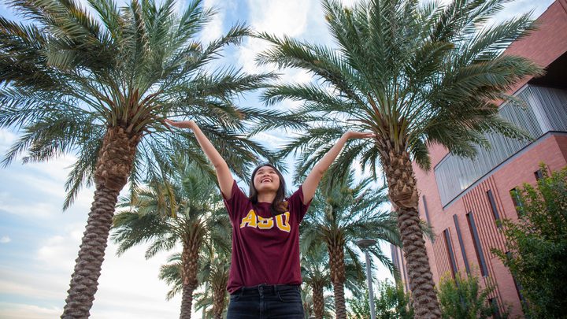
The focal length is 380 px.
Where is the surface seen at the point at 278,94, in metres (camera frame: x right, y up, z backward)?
(-0.14, 1.82, -10.59)

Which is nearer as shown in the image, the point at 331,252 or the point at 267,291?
the point at 267,291

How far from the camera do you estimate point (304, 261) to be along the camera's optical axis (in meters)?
23.9

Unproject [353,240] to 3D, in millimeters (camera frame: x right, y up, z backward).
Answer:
(3237, -3768, -17641)

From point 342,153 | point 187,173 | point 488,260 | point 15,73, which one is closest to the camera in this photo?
point 15,73

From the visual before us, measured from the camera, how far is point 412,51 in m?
8.59

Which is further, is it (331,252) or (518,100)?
(331,252)

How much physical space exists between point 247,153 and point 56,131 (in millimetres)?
4978

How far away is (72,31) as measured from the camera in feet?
25.7

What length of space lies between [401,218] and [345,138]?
6436 mm

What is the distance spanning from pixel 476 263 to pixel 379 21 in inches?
852

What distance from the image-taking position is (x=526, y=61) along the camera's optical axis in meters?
8.89

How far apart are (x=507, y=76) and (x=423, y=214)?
28.7 meters

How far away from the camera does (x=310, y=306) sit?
42031mm

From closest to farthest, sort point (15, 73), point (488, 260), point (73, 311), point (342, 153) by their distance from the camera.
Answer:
point (73, 311) → point (15, 73) → point (342, 153) → point (488, 260)

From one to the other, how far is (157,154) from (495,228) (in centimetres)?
2067

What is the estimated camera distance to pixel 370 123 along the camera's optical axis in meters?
9.92

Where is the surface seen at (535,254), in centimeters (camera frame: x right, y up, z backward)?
(878, -330, -1325)

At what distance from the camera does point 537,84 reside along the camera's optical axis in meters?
21.2

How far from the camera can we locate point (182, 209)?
17547mm

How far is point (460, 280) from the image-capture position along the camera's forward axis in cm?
2309

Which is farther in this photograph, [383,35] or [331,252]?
[331,252]

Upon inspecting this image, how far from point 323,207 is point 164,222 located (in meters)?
7.35
